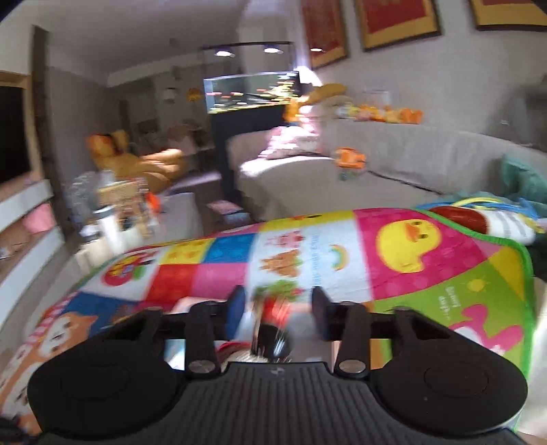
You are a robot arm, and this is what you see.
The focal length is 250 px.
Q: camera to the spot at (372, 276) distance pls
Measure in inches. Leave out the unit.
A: 14.9
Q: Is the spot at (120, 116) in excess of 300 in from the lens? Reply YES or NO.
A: NO.
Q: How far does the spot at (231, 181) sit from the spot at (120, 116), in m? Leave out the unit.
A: 3.716
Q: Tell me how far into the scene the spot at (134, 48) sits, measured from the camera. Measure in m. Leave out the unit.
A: 3.143
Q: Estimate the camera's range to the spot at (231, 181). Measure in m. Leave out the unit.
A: 2.270
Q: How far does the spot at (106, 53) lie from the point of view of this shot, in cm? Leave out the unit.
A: 284.5
